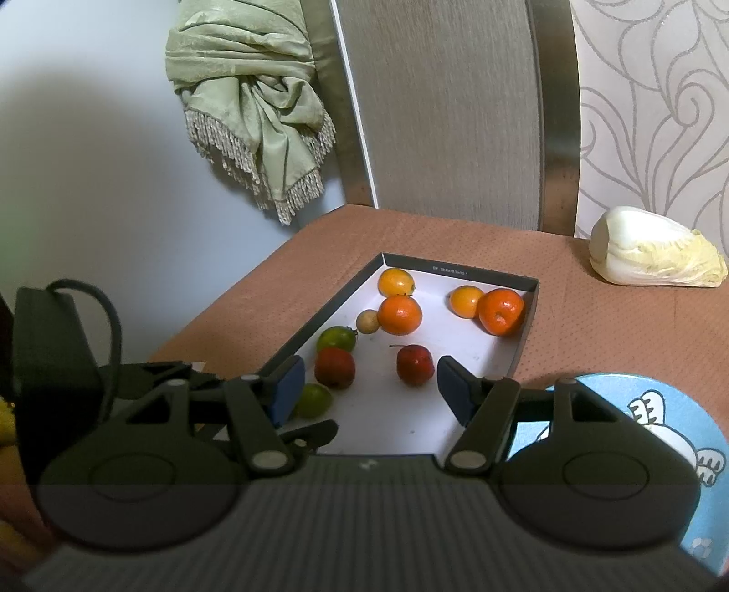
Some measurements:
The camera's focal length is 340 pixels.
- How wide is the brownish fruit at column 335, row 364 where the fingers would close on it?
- 33mm.
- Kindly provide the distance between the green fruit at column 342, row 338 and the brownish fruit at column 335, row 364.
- 38mm.
